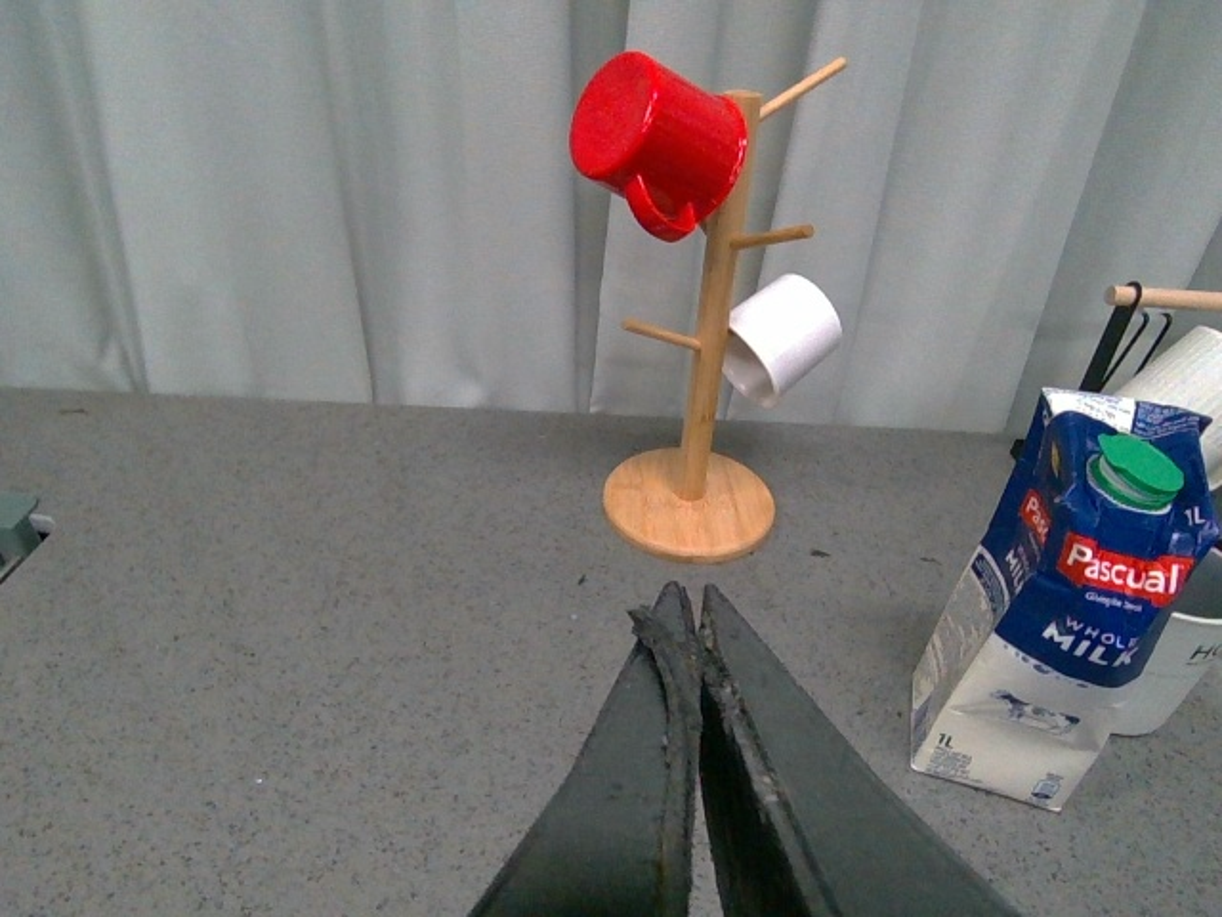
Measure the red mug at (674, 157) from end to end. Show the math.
Physical size ≈ 9.5 cm
Edge pixels: (577, 106), (732, 188)
Size in pixels = √((732 − 577)² + (188 − 106)²) = 175 px
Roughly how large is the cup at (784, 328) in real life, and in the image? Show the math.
Physical size ≈ 9.5 cm
Edge pixels: (729, 381), (821, 293)
Size in pixels = √((821 − 729)² + (381 − 293)²) = 127 px
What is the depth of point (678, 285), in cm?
61.9
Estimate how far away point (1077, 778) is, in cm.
37.4
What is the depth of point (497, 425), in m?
0.67
